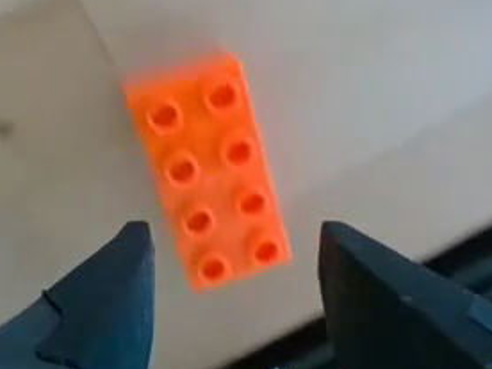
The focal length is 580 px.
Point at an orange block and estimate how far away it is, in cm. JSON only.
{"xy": [209, 168], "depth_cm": 16.9}
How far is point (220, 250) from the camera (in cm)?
17.5
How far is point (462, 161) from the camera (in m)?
0.202
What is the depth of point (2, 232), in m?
0.186
